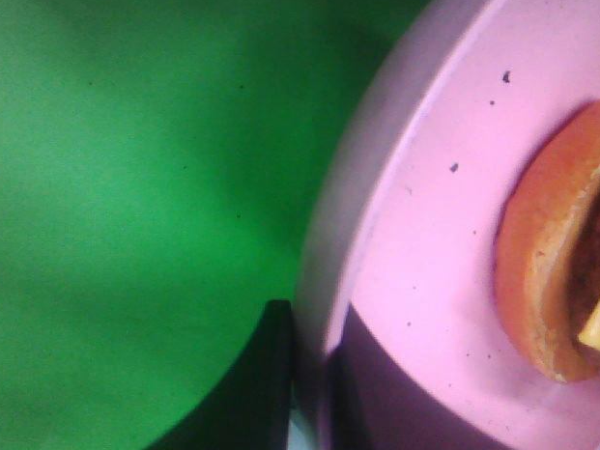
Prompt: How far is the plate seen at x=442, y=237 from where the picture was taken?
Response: I'd estimate 13.8 centimeters.

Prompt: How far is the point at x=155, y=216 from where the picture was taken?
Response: I'd estimate 20.3 centimeters.

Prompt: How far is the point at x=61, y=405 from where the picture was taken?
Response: I'd estimate 20.1 centimeters.

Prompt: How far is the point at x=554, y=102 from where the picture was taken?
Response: I'd estimate 13.9 centimeters.

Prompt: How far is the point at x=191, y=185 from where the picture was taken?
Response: I'd estimate 20.9 centimeters.

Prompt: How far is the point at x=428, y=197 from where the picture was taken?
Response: I'd estimate 12.8 centimeters.

